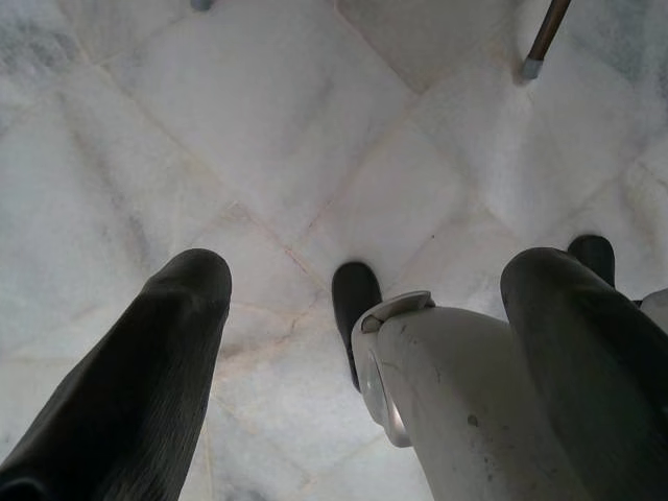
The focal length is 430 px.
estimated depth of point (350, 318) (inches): 22.6
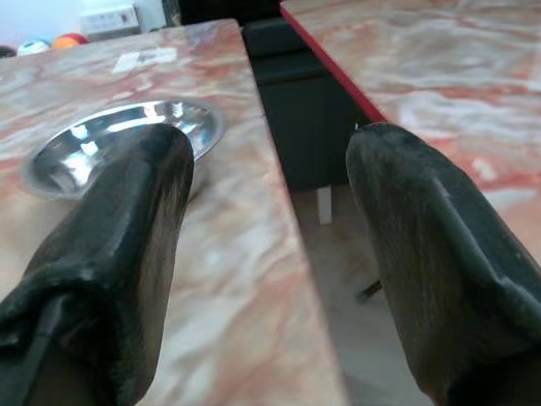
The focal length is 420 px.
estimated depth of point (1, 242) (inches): 11.5
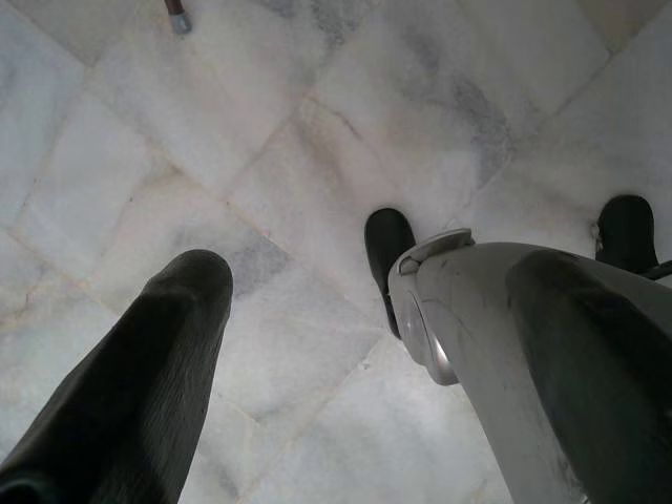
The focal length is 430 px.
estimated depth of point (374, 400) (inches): 24.6
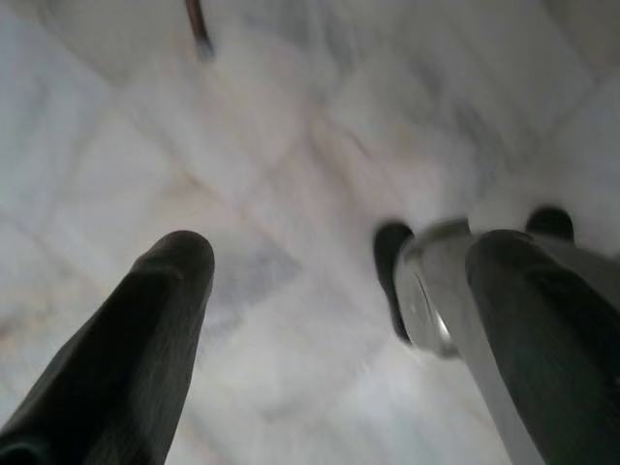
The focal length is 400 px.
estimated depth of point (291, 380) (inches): 24.2
